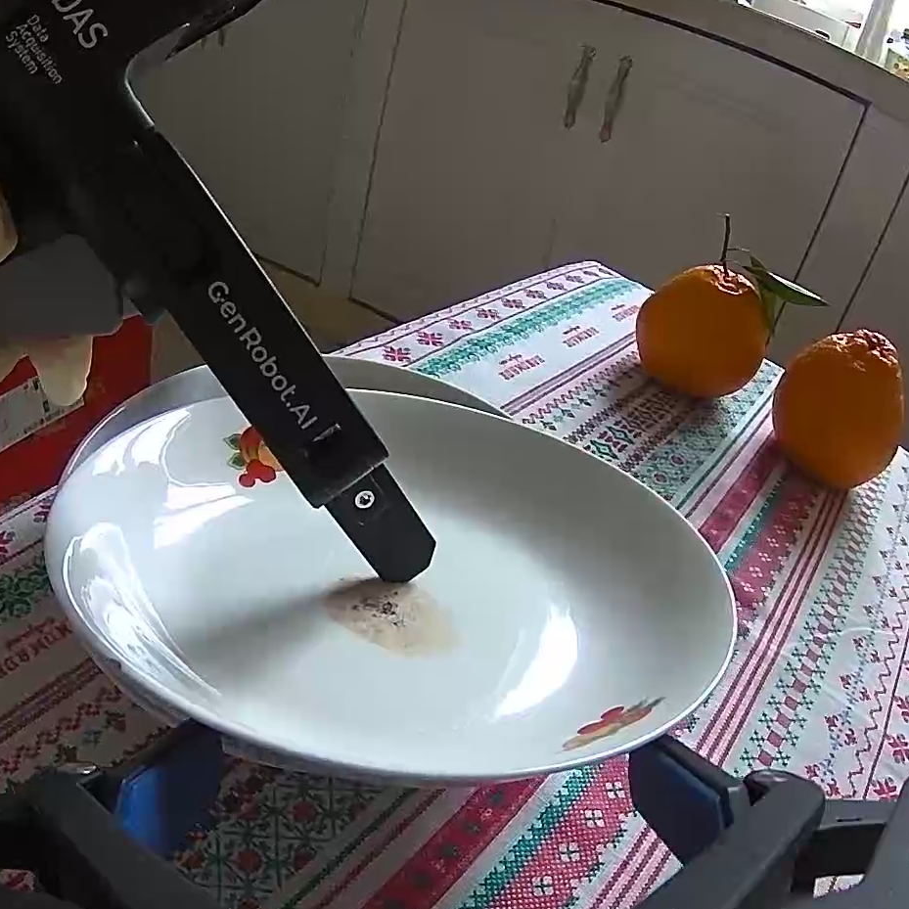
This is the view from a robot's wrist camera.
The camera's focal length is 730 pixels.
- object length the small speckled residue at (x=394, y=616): 0.029 m.
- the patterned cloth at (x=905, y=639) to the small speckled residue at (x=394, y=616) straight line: 0.284 m.
